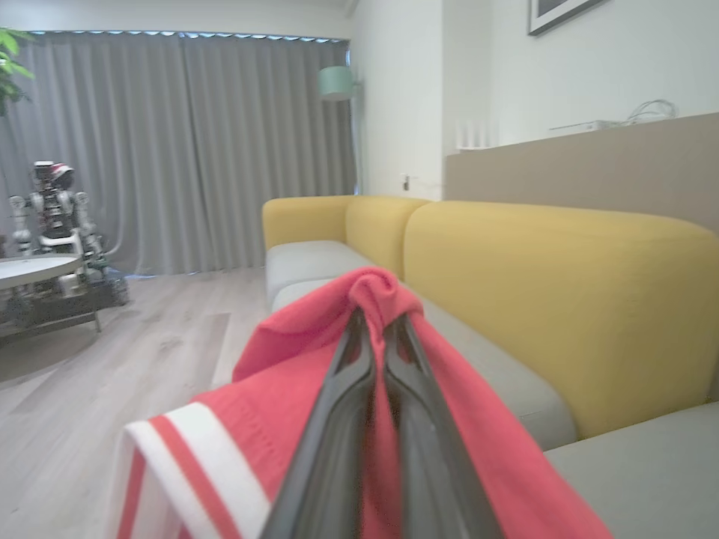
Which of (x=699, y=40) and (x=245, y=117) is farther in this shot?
(x=245, y=117)

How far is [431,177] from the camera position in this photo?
202.4 cm

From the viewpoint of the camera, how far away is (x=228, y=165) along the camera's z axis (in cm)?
349.2

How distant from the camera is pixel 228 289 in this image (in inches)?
115.19

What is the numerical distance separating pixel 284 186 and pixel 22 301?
7.150 ft

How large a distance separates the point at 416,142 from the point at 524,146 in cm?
97.7

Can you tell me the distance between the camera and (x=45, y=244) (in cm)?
227.1

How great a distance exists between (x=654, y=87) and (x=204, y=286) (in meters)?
3.028

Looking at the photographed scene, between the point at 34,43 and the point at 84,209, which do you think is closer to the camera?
the point at 84,209

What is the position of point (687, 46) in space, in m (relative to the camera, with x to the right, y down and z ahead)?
(0.902, -0.620, 0.948)

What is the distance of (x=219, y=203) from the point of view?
3541mm

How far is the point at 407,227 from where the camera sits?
1632 mm

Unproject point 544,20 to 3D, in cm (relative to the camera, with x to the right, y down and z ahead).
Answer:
(73.2, -98.7, 142.2)

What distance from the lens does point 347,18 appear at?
3.400m

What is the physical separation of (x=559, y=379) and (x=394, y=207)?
4.057ft

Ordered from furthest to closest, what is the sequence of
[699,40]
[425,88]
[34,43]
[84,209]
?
1. [34,43]
2. [84,209]
3. [425,88]
4. [699,40]

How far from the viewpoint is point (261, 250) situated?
3715mm
